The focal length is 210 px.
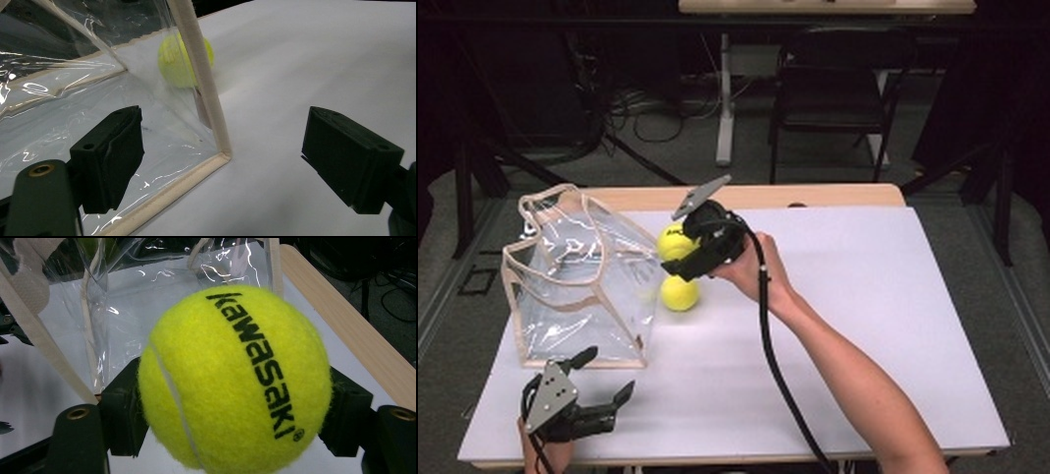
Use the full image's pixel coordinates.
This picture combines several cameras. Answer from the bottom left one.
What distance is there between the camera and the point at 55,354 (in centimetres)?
15.0

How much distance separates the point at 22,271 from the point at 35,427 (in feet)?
0.667

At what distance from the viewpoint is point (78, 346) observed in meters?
0.301

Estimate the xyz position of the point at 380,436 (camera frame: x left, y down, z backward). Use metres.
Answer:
(-0.050, 0.024, -0.061)

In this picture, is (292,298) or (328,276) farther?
(328,276)

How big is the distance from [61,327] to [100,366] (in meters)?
0.094

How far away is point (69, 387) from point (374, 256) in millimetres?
1682

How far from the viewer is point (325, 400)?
0.062 metres

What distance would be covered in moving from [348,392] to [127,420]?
7.3 centimetres

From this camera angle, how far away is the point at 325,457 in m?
0.245

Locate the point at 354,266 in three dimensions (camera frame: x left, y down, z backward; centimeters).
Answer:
(-91.1, -55.5, -131.0)

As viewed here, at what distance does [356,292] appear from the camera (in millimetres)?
1341

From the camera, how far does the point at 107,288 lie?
35.6cm

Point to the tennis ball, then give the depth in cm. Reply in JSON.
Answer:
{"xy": [236, 379], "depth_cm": 5.3}

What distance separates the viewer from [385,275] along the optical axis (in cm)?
142.0

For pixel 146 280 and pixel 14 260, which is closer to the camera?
pixel 14 260

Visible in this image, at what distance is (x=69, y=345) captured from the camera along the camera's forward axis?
0.987ft

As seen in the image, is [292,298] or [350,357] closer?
[350,357]
